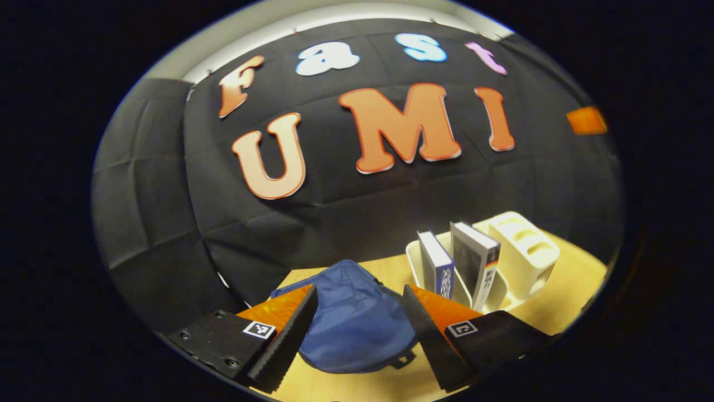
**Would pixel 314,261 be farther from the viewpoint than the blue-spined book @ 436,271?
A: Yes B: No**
A

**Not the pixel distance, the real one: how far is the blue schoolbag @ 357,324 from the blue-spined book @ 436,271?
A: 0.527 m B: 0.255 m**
B

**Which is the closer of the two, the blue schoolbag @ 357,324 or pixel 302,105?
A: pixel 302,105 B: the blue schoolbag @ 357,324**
B

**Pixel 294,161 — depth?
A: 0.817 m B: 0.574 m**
B

